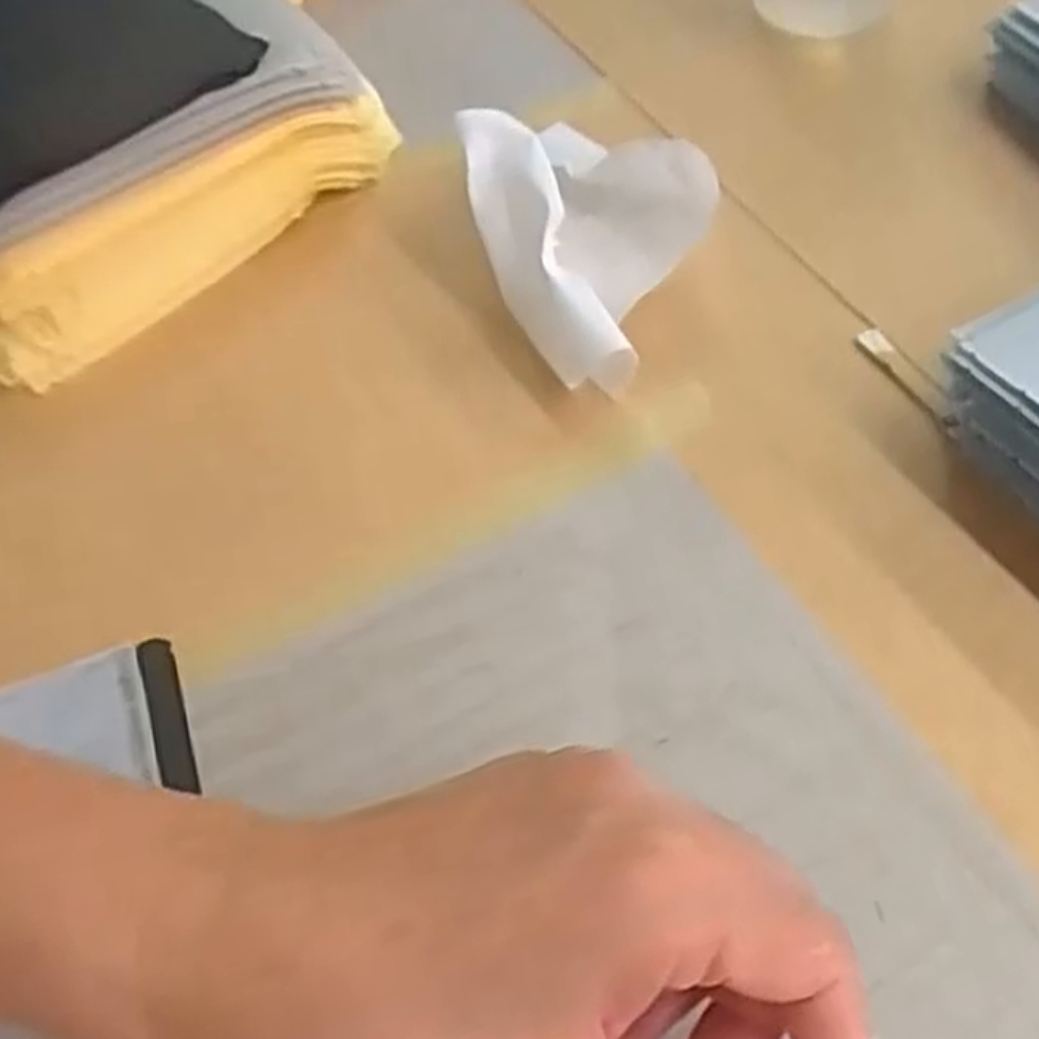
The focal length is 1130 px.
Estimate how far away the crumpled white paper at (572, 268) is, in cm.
41.8
